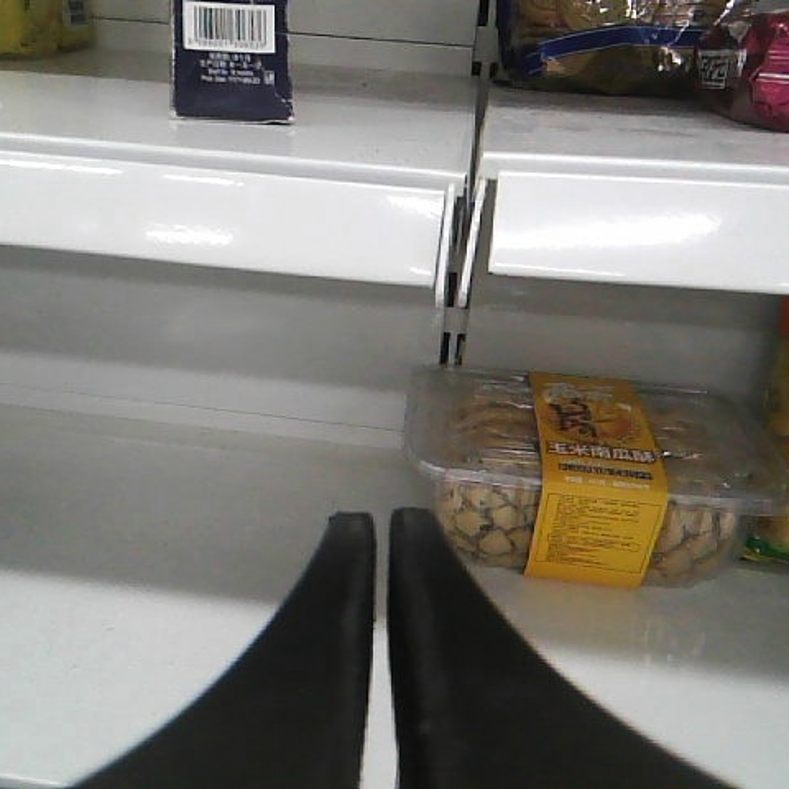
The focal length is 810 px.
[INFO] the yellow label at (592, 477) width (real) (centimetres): 7.3
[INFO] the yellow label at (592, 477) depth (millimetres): 482
